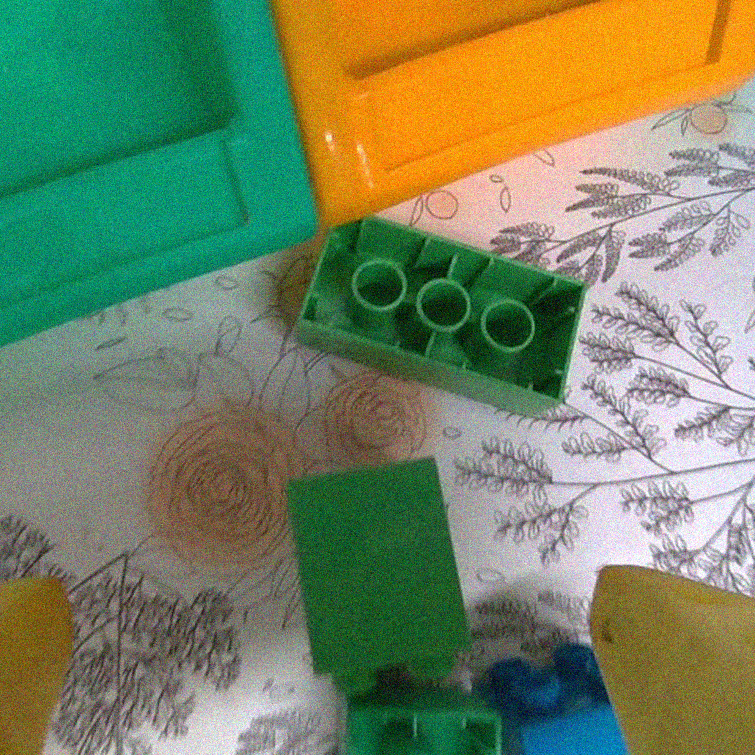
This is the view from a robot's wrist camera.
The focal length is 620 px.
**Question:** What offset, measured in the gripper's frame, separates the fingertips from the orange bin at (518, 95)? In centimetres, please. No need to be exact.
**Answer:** right 4 cm, up 7 cm and forward 8 cm

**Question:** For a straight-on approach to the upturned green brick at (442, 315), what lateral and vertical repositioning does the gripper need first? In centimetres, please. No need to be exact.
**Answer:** right 3 cm and up 2 cm

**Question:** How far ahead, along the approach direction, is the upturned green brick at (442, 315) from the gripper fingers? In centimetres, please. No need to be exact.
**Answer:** about 8 cm

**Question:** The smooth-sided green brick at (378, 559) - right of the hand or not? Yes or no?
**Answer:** yes

